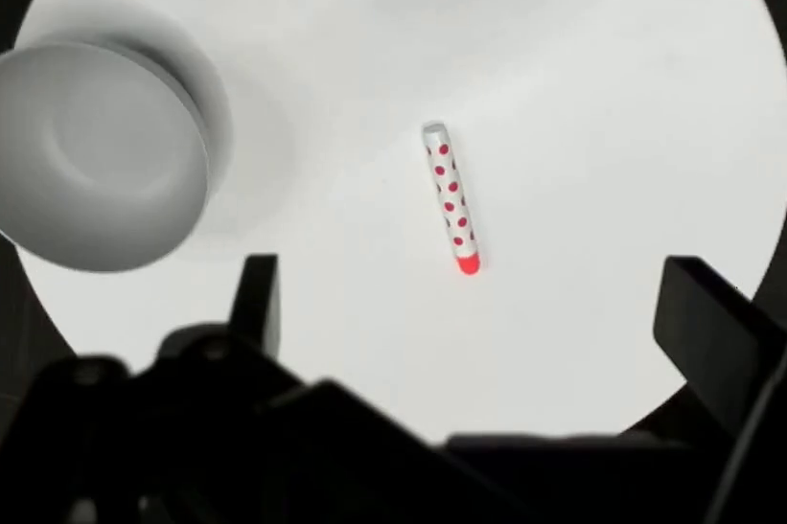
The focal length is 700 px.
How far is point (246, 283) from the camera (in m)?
0.14
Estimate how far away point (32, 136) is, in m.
0.52
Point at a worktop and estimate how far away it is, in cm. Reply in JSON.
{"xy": [597, 76], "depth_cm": 49.3}
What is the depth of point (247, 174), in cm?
54.5
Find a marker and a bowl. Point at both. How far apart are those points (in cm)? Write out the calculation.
Marker: at (450, 197), depth ~ 53.3 cm
Bowl: at (85, 153), depth ~ 53.8 cm
Offset across the image ~ 28.0 cm
Depth offset = 53.8 - 53.3 = 0.5 cm
Total distance = sqrt(offset across the image**2 + depth offset**2) = sqrt(28.0**2 + 0.5**2) = 28.0 cm
